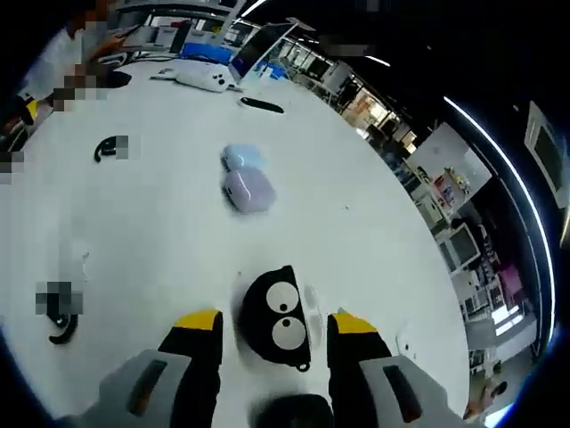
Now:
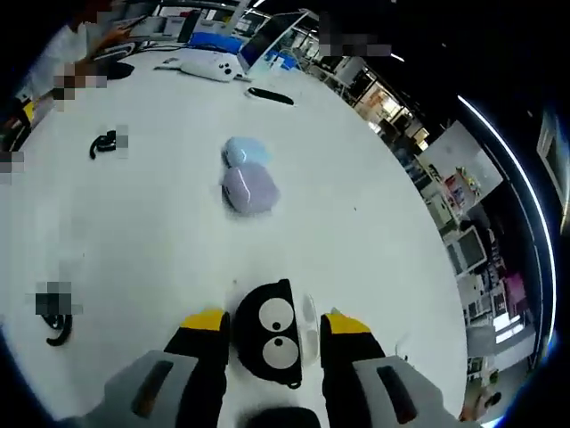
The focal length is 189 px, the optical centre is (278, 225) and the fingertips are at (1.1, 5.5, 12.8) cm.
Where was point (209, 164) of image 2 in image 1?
[209, 168]
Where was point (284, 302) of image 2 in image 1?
[289, 285]
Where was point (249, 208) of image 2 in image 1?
[249, 207]
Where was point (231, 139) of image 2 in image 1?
[228, 146]
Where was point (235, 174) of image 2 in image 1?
[235, 176]
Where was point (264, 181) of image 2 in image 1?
[262, 183]
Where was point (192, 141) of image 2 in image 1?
[192, 147]
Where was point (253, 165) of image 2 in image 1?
[250, 169]
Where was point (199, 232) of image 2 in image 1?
[202, 229]
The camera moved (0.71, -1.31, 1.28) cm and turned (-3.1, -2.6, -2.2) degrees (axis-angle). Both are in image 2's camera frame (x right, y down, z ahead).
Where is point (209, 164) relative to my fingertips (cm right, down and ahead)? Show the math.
Match in image 1: (209, 168)
Lens distortion: small
With the camera's turn undone = (209, 168) rotated by (3.1, 2.6, 2.2) degrees = (220, 155)
Shift in x = 220 - 209 = 11 px
Pixels from centre = 220 - 278 = -58 px
Depth = (focal length * move right - pixels from centre * move ahead) / shift = (189 * 0.71 - (-58) * 1.28) / 11 = (134.19 - (-74.24)) / 11 = 208.43 / 11 = 18.9 cm
Right of the camera: about -7.5 cm
Down from the camera: about -6.7 cm
From the fingertips = (right, down, depth) - fingertips = (-7.5, -6.7, 18.9) - (1.1, 5.5, 12.8) = (-8.6, -12.2, 6.1) cm
Would closing now pinch that exact spot? no
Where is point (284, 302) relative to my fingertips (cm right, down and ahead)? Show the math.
Match in image 1: (289, 285)
Lens distortion: too large to triangulate
Estimated depth: about 10.9 cm
Right of the camera: about 0.4 cm
Down from the camera: about 4.7 cm
From the fingertips = (right, down, depth) - fingertips = (0.4, 4.7, 10.9) - (1.1, 5.5, 12.8) = (-0.7, -0.8, -1.9) cm
Would closing now pinch that exact spot? yes
